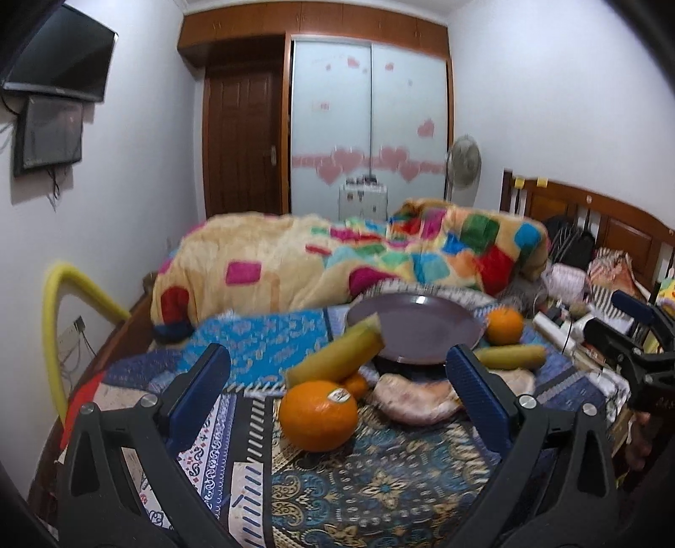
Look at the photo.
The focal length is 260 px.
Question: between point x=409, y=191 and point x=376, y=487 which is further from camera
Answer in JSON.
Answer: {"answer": "point x=409, y=191"}

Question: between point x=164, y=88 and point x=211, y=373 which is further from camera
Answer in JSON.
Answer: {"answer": "point x=164, y=88"}

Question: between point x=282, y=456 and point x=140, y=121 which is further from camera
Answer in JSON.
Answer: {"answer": "point x=140, y=121"}

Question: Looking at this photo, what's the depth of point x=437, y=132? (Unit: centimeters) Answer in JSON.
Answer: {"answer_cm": 202.6}

